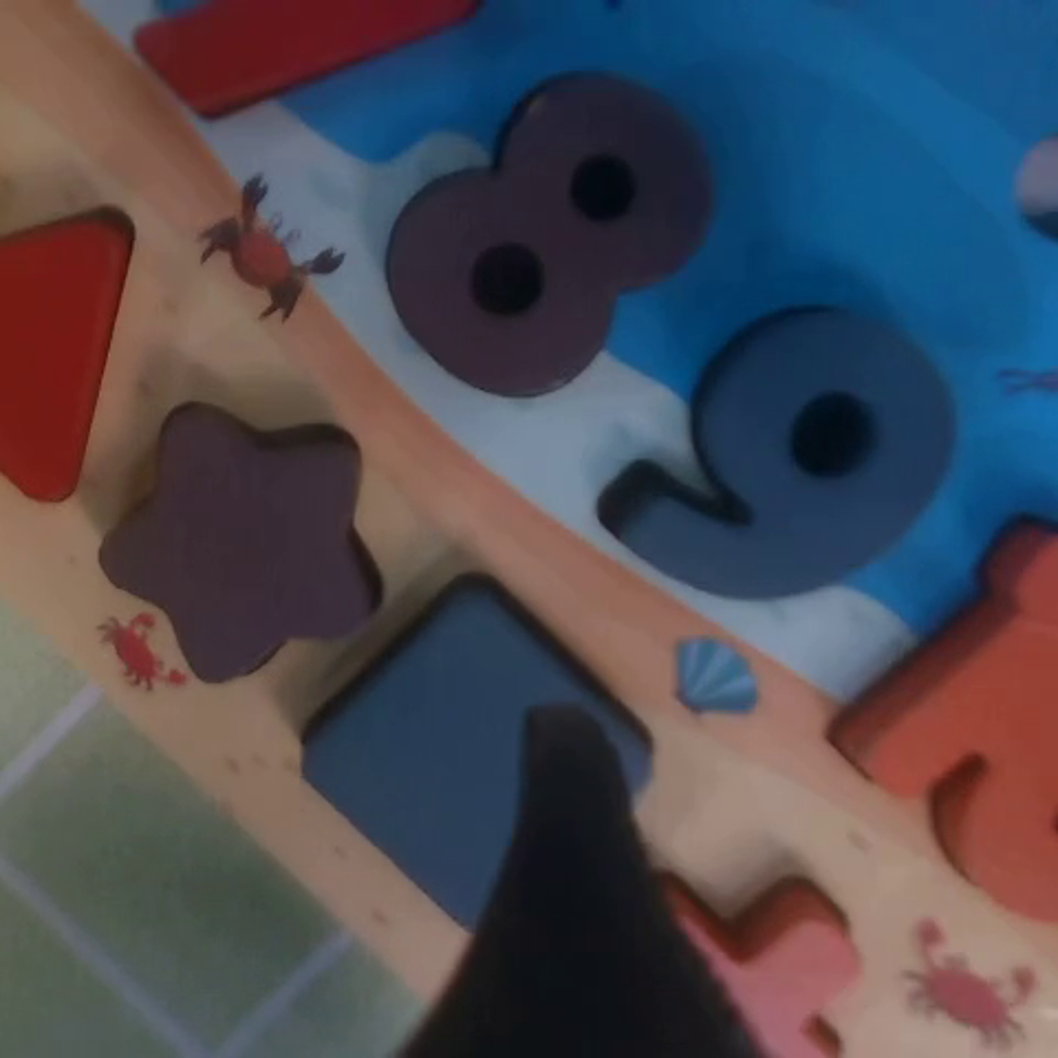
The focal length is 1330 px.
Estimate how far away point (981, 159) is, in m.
0.16
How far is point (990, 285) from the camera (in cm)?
16.5
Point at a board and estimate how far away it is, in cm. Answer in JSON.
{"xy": [900, 131], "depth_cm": 16.3}
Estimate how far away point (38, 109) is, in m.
0.17
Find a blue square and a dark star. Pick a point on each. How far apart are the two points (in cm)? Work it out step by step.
Blue square: at (437, 728), depth ~ 17.4 cm
Dark star: at (239, 543), depth ~ 17.1 cm
Gap across the image ~ 3.5 cm
Depth gap = 17.4 - 17.1 = 0.3 cm
Distance = sqrt(gap across the image**2 + depth gap**2) = sqrt(3.5**2 + 0.3**2) = 3.5 cm
